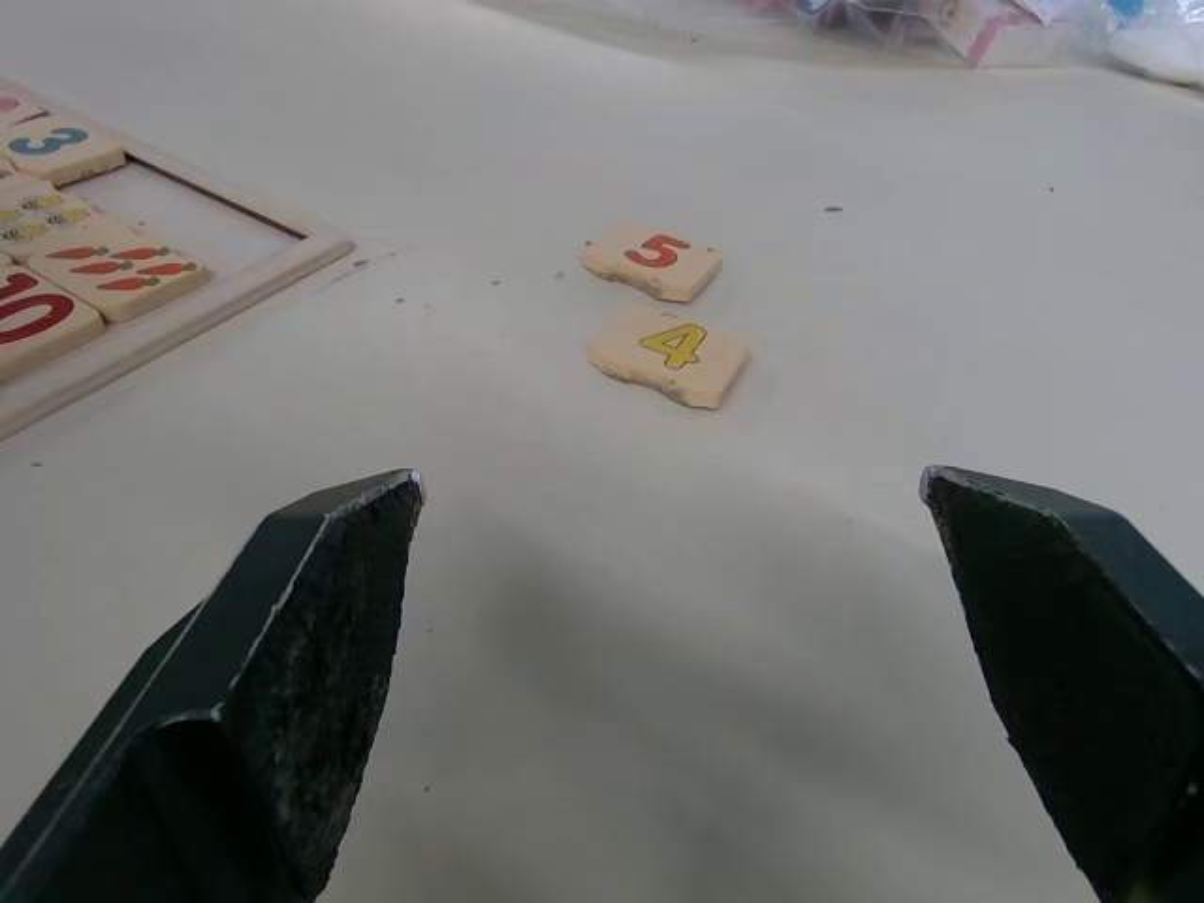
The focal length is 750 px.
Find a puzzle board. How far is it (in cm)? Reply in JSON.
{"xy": [256, 245], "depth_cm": 21.0}
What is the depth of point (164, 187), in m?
0.227
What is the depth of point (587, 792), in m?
0.106
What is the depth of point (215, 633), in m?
0.061
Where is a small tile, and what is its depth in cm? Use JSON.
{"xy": [653, 348], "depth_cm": 19.1}
